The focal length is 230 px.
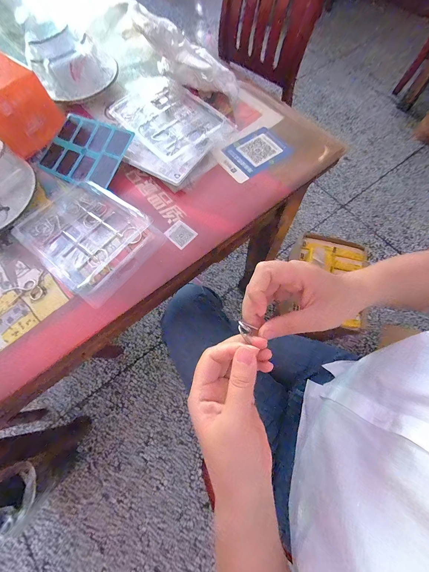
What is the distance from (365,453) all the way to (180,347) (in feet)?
2.826

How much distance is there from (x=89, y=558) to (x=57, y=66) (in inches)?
52.03

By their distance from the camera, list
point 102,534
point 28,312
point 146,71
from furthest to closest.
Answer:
1. point 102,534
2. point 146,71
3. point 28,312

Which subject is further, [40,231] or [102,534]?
[102,534]

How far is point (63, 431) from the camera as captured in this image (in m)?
0.864

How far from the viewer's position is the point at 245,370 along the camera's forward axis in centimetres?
18.3

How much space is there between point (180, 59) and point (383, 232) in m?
1.320

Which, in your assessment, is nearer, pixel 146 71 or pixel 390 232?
pixel 146 71

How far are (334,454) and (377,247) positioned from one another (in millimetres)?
1273

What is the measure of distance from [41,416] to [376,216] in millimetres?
1880

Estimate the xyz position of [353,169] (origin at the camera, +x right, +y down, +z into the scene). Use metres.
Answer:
(0.867, -0.728, 1.406)

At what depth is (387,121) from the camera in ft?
5.094

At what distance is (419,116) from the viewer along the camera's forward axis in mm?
1509

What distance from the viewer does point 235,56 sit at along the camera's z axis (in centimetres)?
86.7

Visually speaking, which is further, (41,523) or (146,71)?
(41,523)

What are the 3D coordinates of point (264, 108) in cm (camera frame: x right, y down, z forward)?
(9.4, -33.4, 42.3)

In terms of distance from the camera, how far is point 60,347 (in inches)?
11.13

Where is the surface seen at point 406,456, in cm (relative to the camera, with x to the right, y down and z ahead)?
(15.2, 13.5, 17.8)

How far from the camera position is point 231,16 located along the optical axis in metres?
0.785

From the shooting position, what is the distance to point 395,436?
0.194 m

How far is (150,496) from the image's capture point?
0.805m

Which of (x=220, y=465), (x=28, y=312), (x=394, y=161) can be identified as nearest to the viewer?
(x=220, y=465)

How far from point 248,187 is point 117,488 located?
1074 mm
